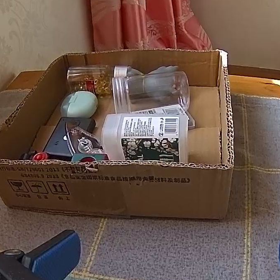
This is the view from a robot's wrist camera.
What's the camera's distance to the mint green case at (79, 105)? Approximately 41.4 centimetres.
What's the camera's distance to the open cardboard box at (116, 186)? Approximately 27.6 centimetres.
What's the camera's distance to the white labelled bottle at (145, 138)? Approximately 29.0 centimetres.
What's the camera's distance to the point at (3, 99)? Approximately 51.7 centimetres.
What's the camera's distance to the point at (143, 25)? Approximately 95.3 centimetres.
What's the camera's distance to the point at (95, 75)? Approximately 44.3 centimetres.
